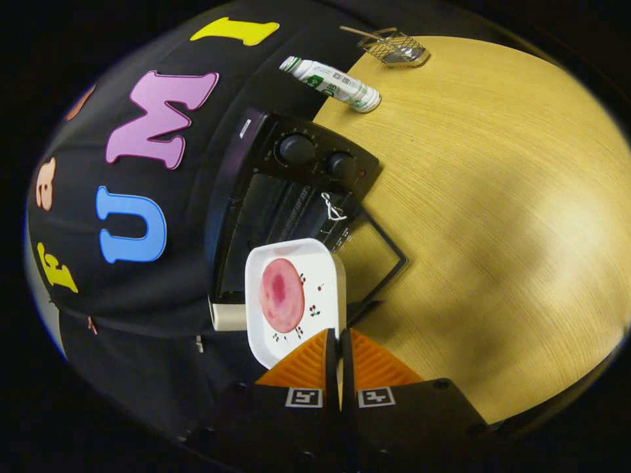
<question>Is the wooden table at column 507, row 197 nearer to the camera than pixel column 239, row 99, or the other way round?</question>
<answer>The wooden table at column 507, row 197</answer>
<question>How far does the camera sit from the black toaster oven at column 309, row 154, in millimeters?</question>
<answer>Around 223 mm</answer>
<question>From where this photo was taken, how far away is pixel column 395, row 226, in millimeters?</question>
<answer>Around 281 mm</answer>
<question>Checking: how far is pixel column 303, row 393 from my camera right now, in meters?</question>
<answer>Around 0.062 m</answer>
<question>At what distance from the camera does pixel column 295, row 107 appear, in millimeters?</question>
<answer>Around 557 mm</answer>
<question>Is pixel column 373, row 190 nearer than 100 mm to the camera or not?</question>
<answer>No</answer>
